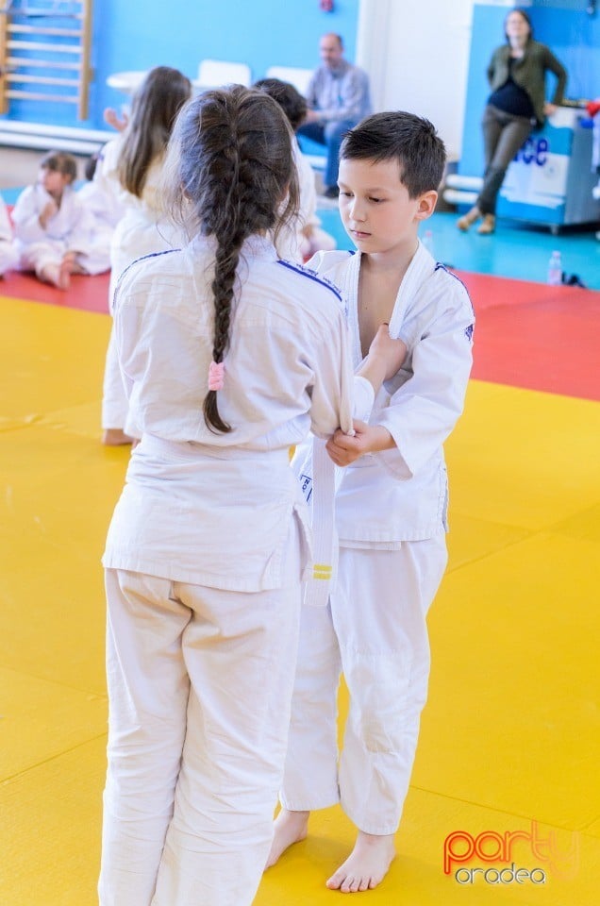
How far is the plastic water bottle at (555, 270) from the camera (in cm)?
868.8
